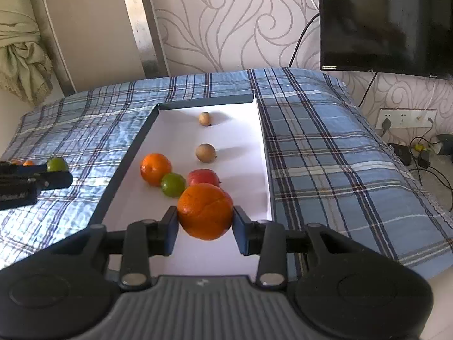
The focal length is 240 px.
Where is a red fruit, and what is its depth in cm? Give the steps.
Pixel: (199, 175)
Endpoints: (187, 177), (218, 178)
Span in pixels = sqrt((218 - 187)^2 + (178 - 177)^2) = 31 px
True span ≈ 3.4 cm
Distance = focal length * true span / span in pixels = 240 * 3.4 / 31 = 26.3 cm
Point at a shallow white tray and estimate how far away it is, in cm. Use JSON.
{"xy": [176, 134], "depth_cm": 38.2}
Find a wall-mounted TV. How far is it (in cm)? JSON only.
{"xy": [385, 34], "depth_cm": 44.5}
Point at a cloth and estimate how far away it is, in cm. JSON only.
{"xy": [14, 55], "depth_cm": 51.6}
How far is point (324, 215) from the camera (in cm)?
21.2
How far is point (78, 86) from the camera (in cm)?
70.9
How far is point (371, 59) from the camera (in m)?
0.504
